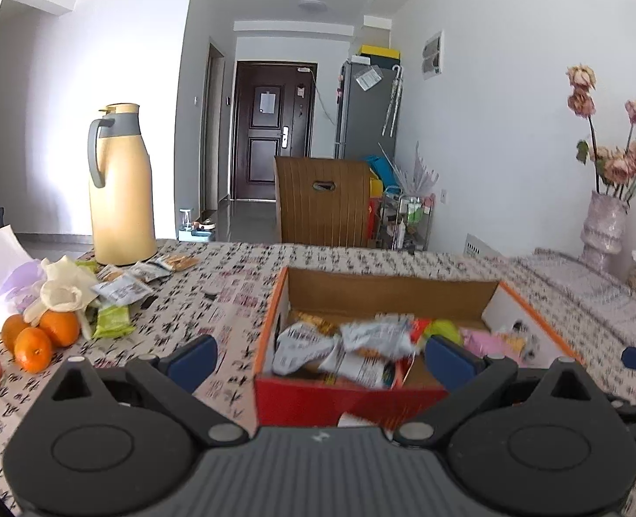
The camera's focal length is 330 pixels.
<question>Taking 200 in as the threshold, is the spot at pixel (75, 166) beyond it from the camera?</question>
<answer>no</answer>
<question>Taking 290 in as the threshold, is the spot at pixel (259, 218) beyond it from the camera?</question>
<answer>no</answer>
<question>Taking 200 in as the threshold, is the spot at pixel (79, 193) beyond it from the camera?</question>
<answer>no</answer>
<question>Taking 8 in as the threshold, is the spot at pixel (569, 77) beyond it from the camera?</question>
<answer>yes</answer>
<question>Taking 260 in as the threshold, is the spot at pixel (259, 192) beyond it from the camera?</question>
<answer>no</answer>
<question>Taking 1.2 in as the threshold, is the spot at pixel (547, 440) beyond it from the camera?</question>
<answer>yes</answer>
